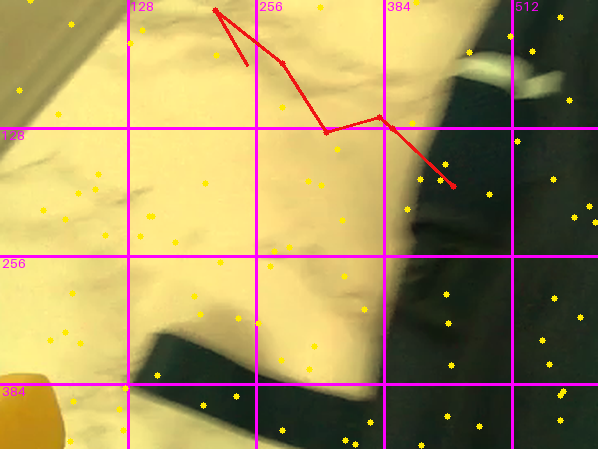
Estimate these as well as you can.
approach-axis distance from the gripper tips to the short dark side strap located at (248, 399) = 4.6 in
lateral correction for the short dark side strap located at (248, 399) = Left
